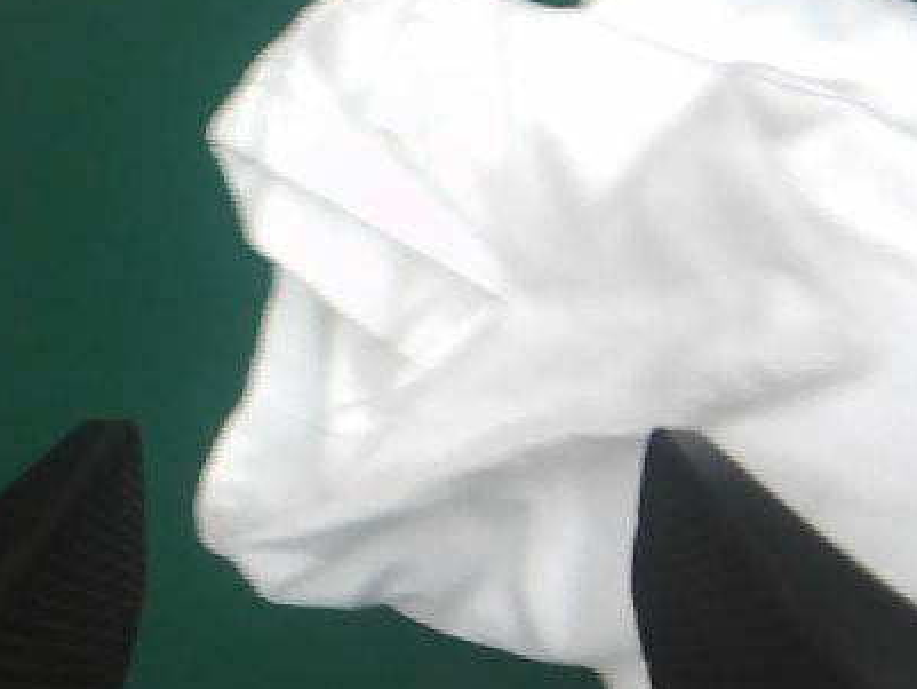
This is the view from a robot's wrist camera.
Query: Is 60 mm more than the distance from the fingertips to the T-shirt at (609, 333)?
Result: no
